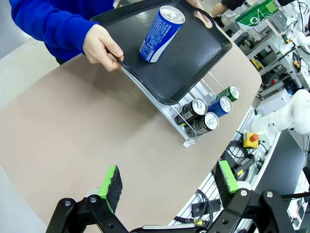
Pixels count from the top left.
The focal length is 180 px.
Query: How far into the scene is pixel (118, 39), counting from the camera? Answer in a sentence.
Result: I'd estimate 40.6 cm.
Query: Relative to the camera, is pixel (298, 166) farther off than pixel (140, 217)? True or false?
Result: True
Query: Can you tell if the red emergency-stop button seen at (252, 140) is closer to the camera than pixel (149, 125)? True or false?
Result: False
Query: Quick sanity check: pixel (19, 82) more than 200 cm out from the camera? True or false?
Result: False
Query: What's the distance to pixel (56, 118) from the camera position? Tell me briefly.
Result: 44.8 cm, roughly.
Query: What's the distance from my viewpoint to pixel (32, 110)? Answer in a sentence.
Result: I'd say 42.5 cm.
